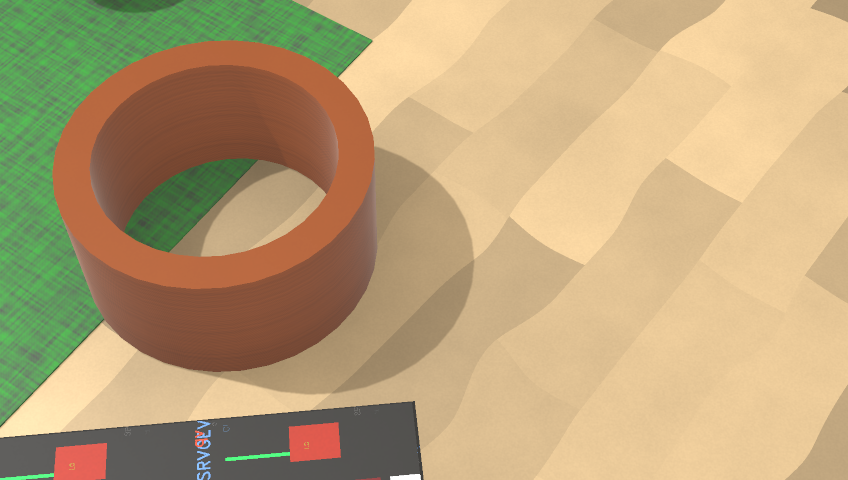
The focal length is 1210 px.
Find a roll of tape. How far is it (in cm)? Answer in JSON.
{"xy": [194, 128], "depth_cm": 41.7}
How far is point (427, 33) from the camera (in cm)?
47.3
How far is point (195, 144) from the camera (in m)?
0.423
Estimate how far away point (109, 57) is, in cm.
46.2
